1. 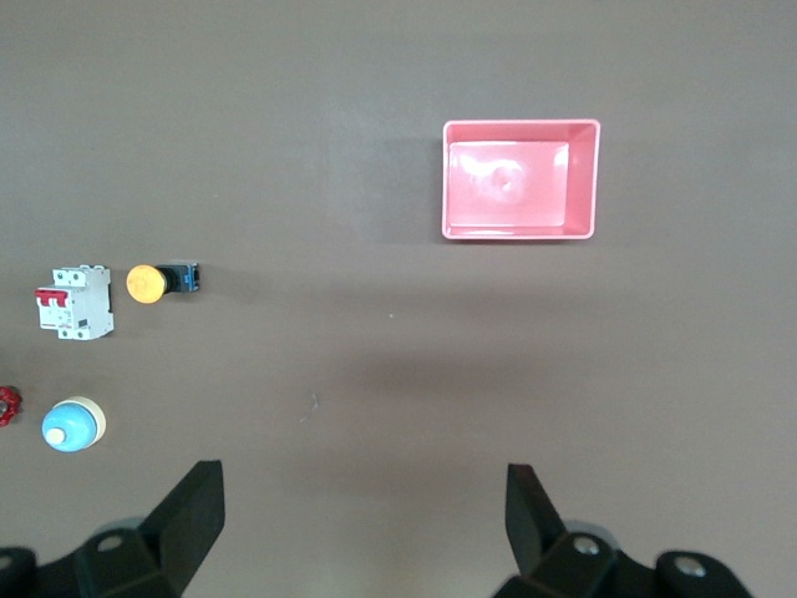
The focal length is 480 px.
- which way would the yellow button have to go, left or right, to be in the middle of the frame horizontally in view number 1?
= right
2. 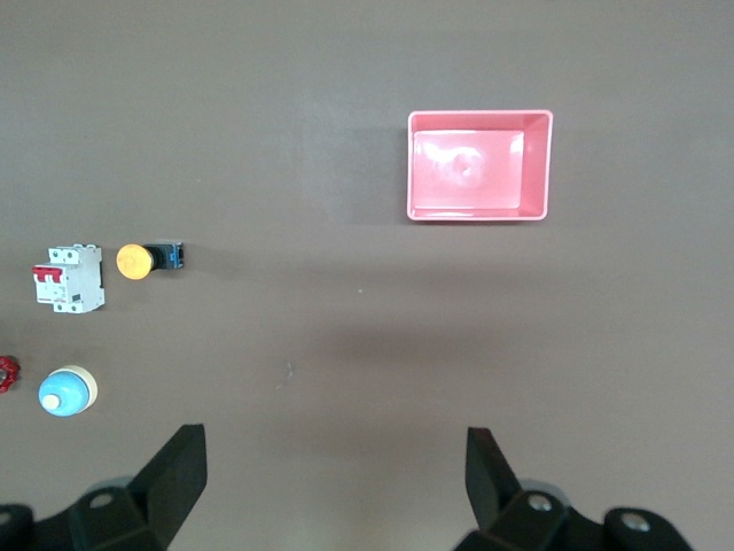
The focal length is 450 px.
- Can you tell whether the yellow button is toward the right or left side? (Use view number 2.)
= left
